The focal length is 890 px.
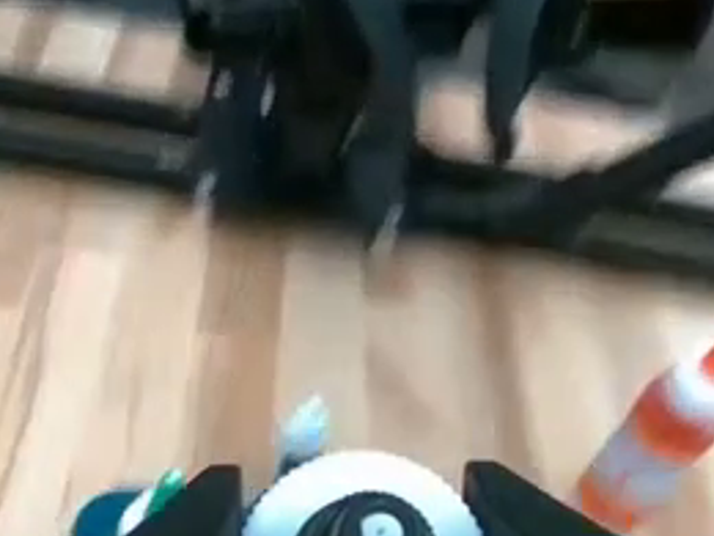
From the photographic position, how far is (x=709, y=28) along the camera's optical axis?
328 mm

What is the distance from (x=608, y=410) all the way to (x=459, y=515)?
1.367 ft

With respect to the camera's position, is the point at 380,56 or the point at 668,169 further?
the point at 668,169

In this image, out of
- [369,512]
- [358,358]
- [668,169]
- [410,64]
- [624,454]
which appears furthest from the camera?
[668,169]

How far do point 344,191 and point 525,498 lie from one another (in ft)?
1.46

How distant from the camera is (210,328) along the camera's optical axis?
455 mm

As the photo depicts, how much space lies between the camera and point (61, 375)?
407mm

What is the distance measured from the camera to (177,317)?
0.45 meters

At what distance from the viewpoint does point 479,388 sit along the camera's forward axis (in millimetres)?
473

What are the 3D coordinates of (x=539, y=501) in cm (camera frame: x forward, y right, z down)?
(9.3, 1.9, 2.4)

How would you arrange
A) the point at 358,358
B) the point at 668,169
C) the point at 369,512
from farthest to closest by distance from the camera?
1. the point at 668,169
2. the point at 358,358
3. the point at 369,512

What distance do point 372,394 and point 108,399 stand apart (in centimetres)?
13.1

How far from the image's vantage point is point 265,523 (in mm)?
88

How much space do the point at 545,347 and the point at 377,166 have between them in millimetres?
144

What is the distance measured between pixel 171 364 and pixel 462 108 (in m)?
0.32

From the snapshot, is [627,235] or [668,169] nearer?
[668,169]

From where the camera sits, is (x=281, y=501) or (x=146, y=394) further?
(x=146, y=394)

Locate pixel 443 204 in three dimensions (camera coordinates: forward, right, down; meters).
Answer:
(0.549, 0.051, -0.037)

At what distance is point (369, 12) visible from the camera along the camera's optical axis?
0.28 metres

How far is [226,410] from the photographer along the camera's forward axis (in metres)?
0.42

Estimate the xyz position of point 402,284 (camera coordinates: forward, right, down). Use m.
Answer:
(0.518, 0.025, 0.010)

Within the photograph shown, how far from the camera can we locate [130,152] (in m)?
0.53

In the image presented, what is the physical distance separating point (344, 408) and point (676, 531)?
17.2 cm
